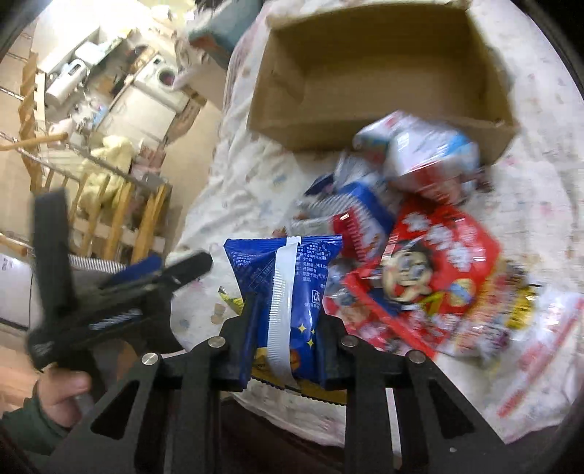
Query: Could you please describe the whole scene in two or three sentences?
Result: A black gripper is holding a shiny packet above a table covered with a pale, patterned cloth. Several colourful crumpled packets lie on the table, with an open cardboard box behind them. Wooden furniture and a cluttered room can be seen to the left, along with part of a person's hand.
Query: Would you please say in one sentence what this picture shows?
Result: The picture shows a black gripper holding a packet over a table with other colourful packets and an open cardboard box.
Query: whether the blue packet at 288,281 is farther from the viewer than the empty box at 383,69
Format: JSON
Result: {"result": false}
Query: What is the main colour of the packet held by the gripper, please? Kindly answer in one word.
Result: Blue
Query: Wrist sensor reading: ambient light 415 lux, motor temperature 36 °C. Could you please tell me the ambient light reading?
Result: 415 lux
